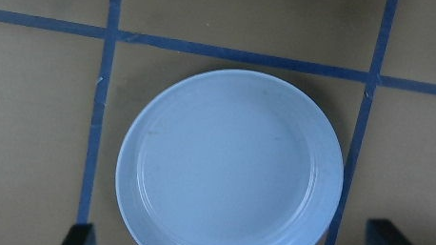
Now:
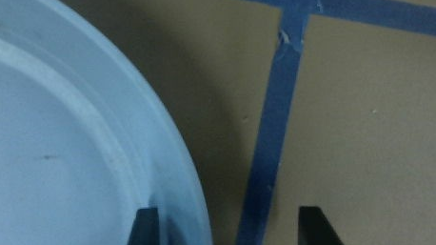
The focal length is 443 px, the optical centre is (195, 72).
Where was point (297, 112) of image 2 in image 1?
[370, 122]
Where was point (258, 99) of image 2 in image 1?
[355, 117]
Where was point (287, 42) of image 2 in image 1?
[367, 96]
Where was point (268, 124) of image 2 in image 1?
[358, 126]
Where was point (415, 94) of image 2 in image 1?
[416, 115]
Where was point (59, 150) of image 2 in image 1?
[280, 136]
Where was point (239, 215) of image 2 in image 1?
[346, 161]
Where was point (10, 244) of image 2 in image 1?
[259, 171]
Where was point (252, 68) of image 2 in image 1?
[353, 105]
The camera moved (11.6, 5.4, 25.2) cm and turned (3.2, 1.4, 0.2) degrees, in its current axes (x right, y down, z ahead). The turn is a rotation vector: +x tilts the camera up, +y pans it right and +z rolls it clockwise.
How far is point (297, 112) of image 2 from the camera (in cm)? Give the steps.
Same point in image 1: (370, 122)
Lens distortion: small
With the camera's turn undone = (370, 122) rotated by (-3.2, -1.4, -0.2) degrees = (359, 146)
Shift in x = 359 - 297 = 62 px
Pixels from centre = 359 - 195 = 164 px
Depth = (focal length × move right - pixels from centre × move ahead) / shift = (443 × 11.6 - 164 × 25.2) / 62 = (5138.8 - 4132.8) / 62 = 1006 / 62 = 16.2 cm
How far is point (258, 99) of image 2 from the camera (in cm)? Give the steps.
Same point in image 1: (355, 117)
Lens distortion: small
With the camera's turn undone = (355, 117) rotated by (-3.2, -1.4, -0.2) degrees = (344, 141)
Shift in x = 344 - 258 = 86 px
Pixels from centre = 344 - 195 = 149 px
Depth = (focal length × move right - pixels from centre × move ahead) / shift = (443 × 11.6 - 149 × 25.2) / 86 = (5138.8 - 3754.8) / 86 = 1384 / 86 = 16.1 cm
